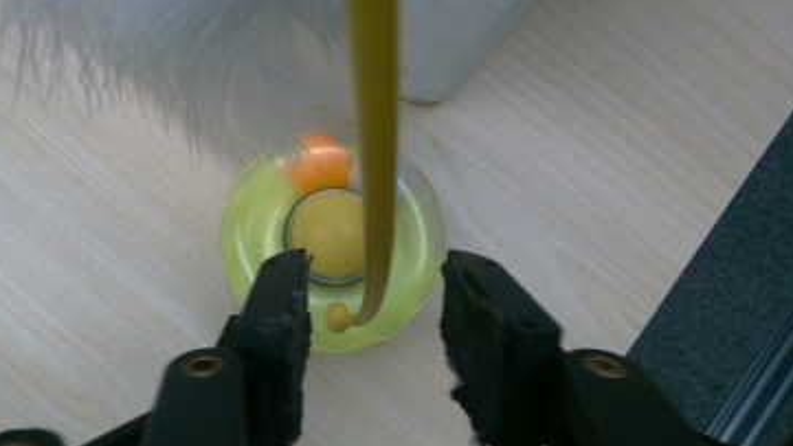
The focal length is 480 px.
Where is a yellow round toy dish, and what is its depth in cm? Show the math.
Location: (266, 198)
Edges: (321, 349), (337, 189)
Span in pixels = √((337 - 321)² + (349 - 189)²) = 161 px
Actual span ≈ 6.2 cm
Distance = focal length · actual span / span in pixels = 480 · 6.2 / 161 = 18.5 cm
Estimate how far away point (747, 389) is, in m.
0.92
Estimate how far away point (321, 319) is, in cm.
18.2
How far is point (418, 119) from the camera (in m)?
0.24
